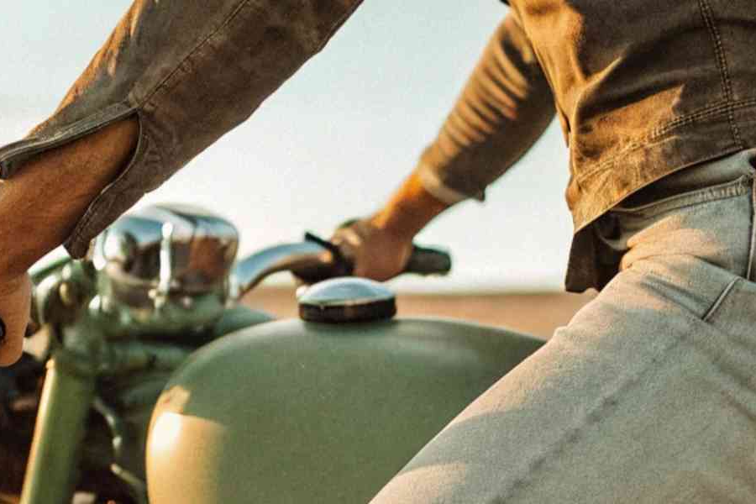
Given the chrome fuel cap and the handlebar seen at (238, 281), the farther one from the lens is the handlebar.
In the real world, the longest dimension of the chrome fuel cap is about 0.07 meters.
